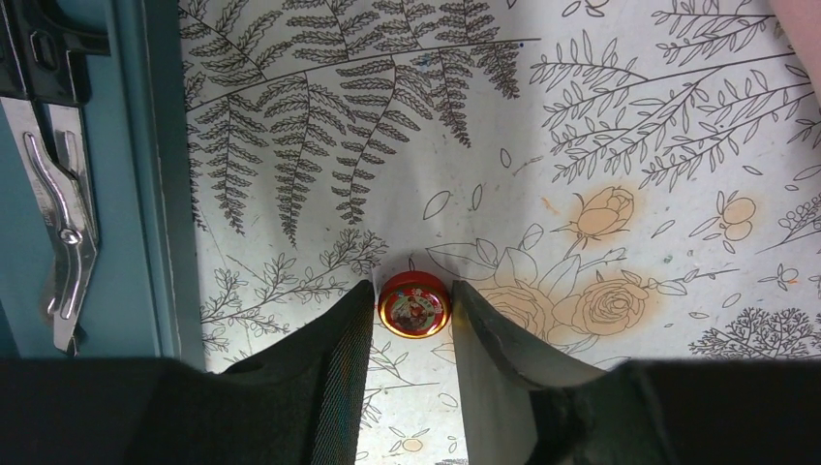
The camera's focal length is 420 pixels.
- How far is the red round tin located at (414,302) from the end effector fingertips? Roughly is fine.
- 5 mm.
